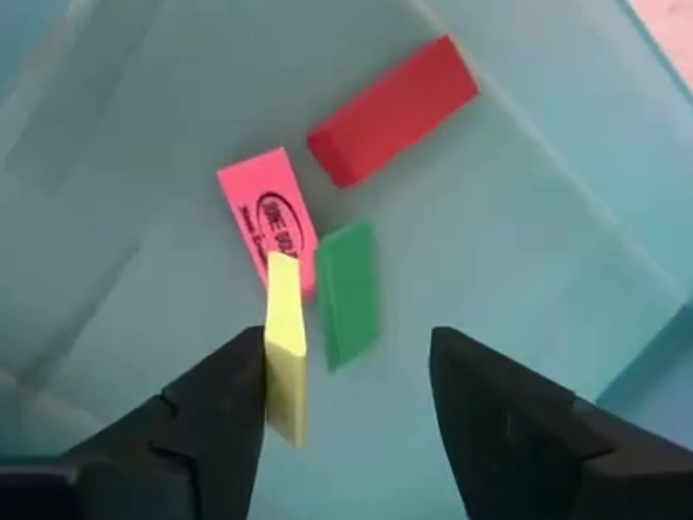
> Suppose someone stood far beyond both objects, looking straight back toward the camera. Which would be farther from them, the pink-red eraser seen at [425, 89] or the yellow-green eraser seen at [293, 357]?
the yellow-green eraser
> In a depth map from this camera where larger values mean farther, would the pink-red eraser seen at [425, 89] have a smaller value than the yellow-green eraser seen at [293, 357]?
no
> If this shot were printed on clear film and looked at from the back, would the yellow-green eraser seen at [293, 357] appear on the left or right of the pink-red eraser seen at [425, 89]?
right
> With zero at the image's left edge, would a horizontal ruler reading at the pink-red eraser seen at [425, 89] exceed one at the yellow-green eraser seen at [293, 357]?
yes
